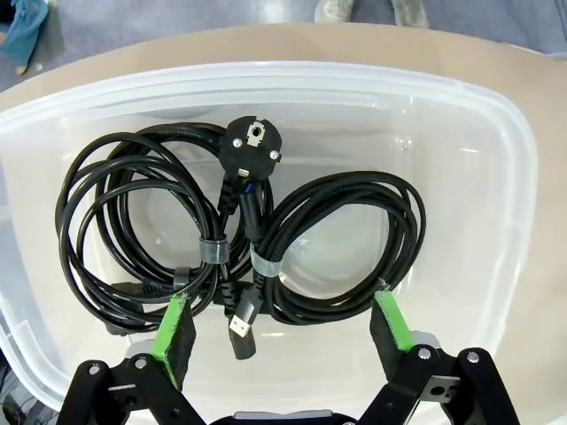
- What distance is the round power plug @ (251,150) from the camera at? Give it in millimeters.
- 169 millimeters.
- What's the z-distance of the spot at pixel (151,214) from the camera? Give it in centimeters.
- 23.3 centimeters.
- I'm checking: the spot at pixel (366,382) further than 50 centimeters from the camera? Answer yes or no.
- No.
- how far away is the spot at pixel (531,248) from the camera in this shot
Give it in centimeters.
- 25.7 centimeters.
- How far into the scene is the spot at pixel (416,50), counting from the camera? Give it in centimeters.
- 20.9 centimeters.
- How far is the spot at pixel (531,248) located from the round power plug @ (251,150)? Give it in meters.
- 0.293 meters.
